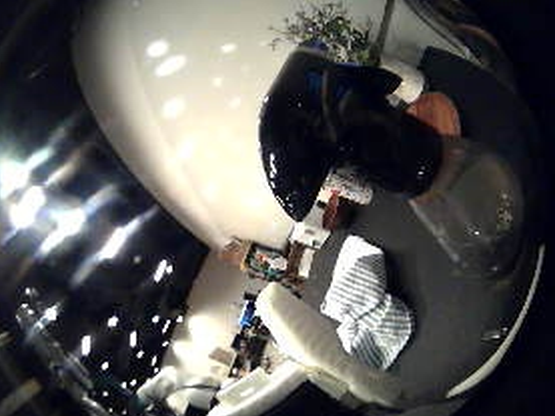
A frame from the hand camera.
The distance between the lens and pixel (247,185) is 1334 mm.
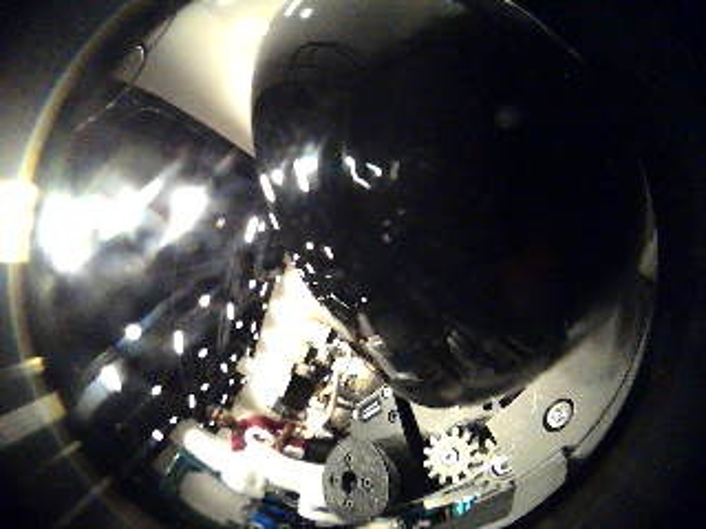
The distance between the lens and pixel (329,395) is 1514 mm.
